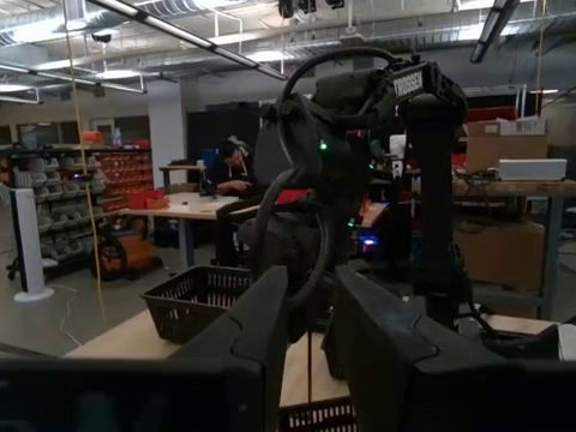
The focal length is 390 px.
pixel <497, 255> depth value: 227 centimeters
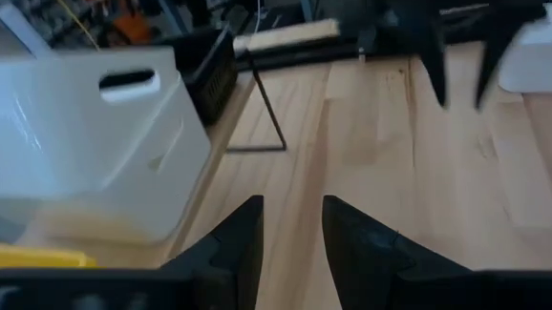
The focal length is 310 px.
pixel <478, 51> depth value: 52 centimeters
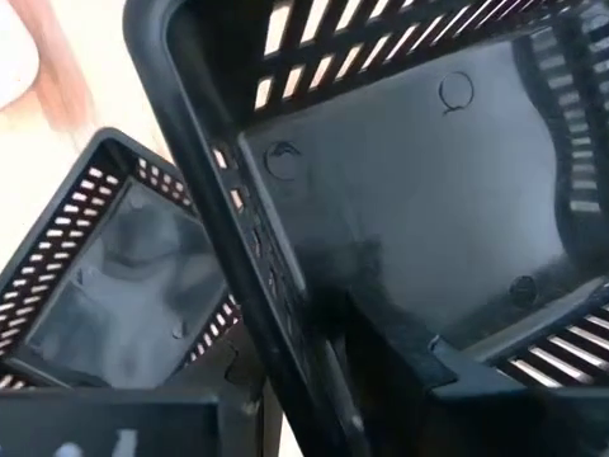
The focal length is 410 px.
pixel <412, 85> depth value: 16 centimeters
